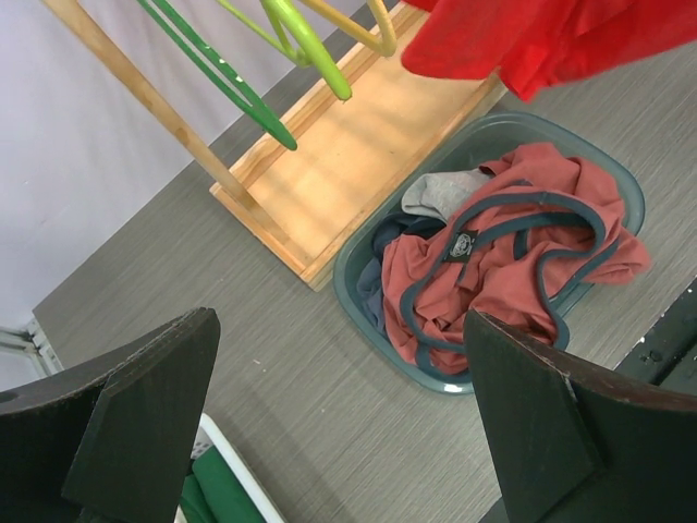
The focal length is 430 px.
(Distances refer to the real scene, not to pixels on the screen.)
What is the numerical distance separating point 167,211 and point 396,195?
419 millimetres

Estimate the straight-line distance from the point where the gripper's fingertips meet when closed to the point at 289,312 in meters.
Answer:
0.483

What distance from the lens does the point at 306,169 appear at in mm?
698

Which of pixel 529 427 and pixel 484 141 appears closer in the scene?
pixel 529 427

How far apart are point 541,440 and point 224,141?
0.771 m

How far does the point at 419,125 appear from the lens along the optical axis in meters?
0.679

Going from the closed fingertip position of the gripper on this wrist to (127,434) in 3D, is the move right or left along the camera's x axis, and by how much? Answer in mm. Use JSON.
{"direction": "left", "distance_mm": 42}

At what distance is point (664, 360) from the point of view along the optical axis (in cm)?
50.3

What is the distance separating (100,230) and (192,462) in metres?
0.435

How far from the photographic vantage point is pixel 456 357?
489 millimetres

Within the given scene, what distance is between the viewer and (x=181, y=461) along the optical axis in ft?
0.381

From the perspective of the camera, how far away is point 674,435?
2.18 inches

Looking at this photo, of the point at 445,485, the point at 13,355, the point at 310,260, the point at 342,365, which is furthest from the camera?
the point at 13,355

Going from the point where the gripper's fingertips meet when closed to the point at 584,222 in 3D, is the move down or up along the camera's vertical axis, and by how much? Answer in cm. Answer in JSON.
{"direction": "up", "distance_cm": 6.0}

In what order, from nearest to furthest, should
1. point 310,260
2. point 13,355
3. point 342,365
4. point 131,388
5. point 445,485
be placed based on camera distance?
point 131,388 < point 445,485 < point 342,365 < point 310,260 < point 13,355

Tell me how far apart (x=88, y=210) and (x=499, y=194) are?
0.629 meters

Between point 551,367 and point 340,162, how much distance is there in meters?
0.627

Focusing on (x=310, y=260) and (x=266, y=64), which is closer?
(x=310, y=260)

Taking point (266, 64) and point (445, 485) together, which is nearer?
point (445, 485)

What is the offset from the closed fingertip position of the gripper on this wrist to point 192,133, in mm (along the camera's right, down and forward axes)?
(-154, -148, 276)

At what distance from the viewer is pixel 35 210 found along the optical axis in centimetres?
63.0

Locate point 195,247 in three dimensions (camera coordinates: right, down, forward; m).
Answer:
(-0.252, -0.026, 0.699)

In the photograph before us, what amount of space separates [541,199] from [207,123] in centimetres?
56.7

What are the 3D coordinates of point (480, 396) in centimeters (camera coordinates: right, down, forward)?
(4.1, 4.1, 13.2)

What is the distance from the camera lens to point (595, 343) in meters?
0.518

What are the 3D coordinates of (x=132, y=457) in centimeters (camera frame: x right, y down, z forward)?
(-4.6, 4.1, 9.0)

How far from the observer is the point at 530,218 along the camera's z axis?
0.454m
